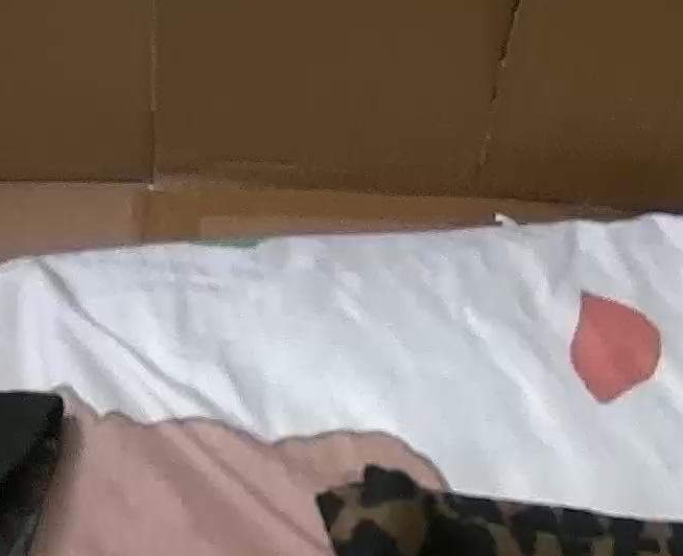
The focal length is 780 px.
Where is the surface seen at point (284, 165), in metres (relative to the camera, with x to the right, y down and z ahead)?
(-0.034, -0.068, 0.462)

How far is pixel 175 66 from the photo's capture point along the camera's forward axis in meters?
0.42

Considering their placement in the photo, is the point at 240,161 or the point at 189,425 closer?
the point at 189,425

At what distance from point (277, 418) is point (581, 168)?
10.77 inches

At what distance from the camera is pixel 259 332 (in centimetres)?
34.0

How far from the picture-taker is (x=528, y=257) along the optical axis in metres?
0.40

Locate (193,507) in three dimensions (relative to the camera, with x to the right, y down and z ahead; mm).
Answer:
(-53, 80, 263)

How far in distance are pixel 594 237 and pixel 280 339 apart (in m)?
0.19

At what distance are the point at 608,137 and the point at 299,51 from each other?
193 millimetres

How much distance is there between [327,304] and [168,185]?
156 mm

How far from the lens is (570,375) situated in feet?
1.13

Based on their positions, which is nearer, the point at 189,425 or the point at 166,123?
the point at 189,425

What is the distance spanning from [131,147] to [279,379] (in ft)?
0.67

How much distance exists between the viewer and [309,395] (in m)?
0.32

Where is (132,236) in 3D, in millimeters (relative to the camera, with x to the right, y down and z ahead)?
(-116, -25, 420)

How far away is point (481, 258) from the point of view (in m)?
0.40

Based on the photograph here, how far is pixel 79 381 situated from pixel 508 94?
286 mm

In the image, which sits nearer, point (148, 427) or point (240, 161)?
point (148, 427)

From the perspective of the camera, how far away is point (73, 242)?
41.4 centimetres

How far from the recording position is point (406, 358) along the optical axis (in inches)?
13.35

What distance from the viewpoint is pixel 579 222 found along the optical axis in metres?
0.43
